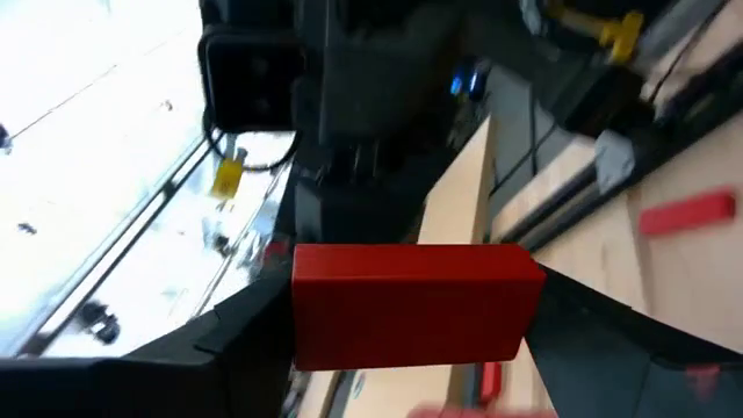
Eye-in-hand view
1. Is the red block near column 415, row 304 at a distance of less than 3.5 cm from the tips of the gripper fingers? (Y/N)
Y
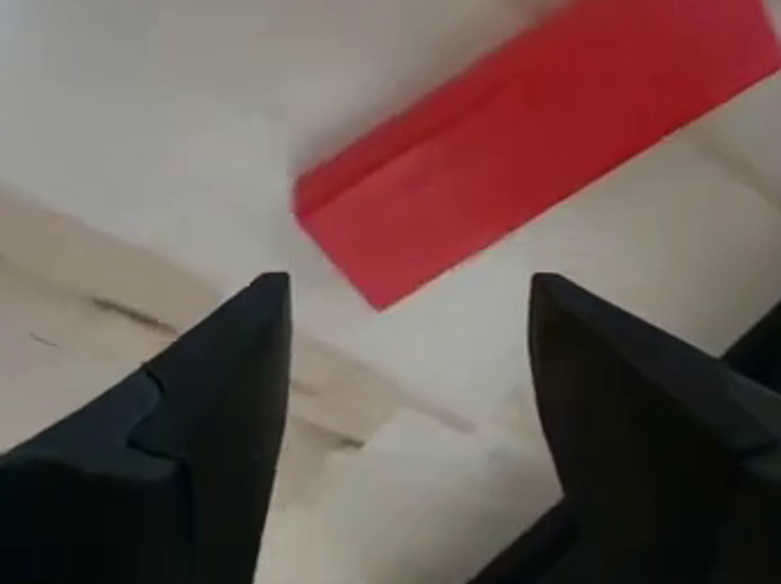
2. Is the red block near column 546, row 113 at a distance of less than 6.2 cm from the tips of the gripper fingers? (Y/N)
Y
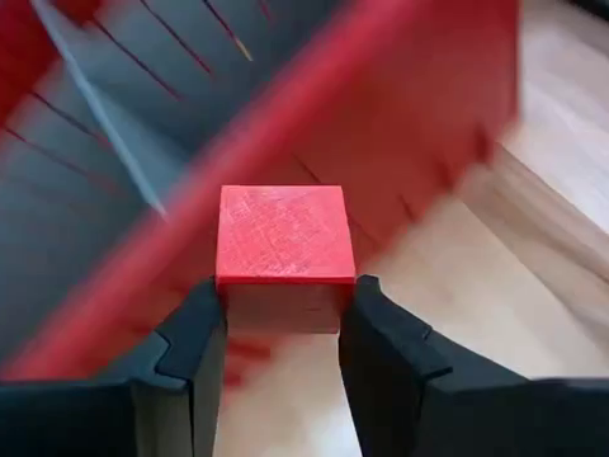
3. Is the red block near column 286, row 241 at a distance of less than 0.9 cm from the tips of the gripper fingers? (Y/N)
N
